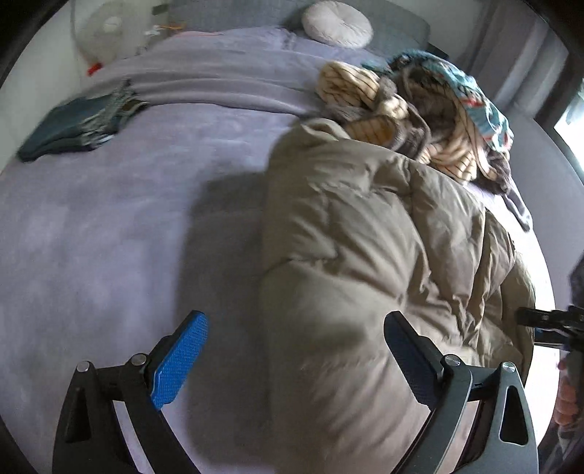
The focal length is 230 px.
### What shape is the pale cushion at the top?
The pale cushion is round.

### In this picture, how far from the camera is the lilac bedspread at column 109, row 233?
8.1 inches

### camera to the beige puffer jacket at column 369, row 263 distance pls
5.2 inches

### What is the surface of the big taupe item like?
It is smooth and slightly shiny, with soft creases.

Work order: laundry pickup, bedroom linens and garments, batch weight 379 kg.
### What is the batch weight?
379 kg

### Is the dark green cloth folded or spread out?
Folded

